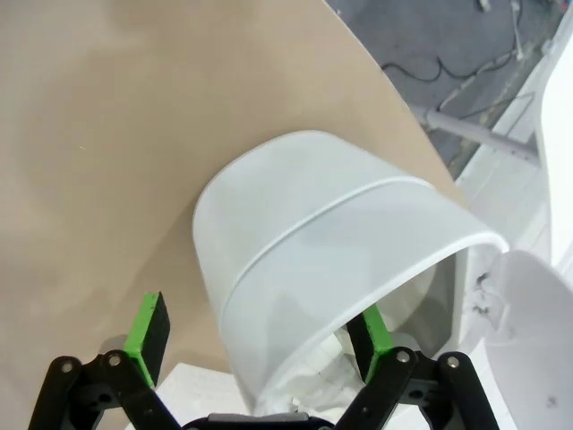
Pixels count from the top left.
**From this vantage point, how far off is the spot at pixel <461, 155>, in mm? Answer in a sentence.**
The depth of the spot at pixel <461, 155> is 1552 millimetres.

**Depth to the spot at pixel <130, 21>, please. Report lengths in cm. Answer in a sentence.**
The range from the camera to the spot at pixel <130, 21> is 13.2 centimetres.

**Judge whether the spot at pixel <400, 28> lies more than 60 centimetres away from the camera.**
yes

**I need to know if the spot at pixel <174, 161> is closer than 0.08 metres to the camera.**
no

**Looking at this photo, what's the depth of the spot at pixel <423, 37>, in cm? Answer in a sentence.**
The spot at pixel <423, 37> has a depth from the camera of 115.4 centimetres.

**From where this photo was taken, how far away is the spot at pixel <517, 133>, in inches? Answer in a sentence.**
The spot at pixel <517, 133> is at a depth of 57.3 inches.

